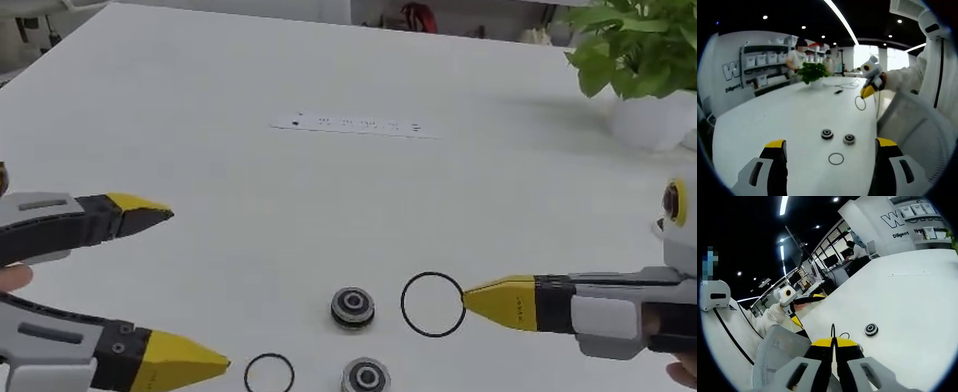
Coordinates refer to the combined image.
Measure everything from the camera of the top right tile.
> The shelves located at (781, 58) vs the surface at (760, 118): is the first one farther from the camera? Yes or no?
yes
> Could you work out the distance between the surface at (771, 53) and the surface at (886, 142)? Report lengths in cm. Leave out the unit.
308.7
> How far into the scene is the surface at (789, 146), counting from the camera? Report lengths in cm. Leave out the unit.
24.5
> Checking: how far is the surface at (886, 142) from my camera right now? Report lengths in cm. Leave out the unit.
8.3
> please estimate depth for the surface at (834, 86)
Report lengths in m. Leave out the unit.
1.051
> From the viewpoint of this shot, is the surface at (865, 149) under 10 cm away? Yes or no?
no
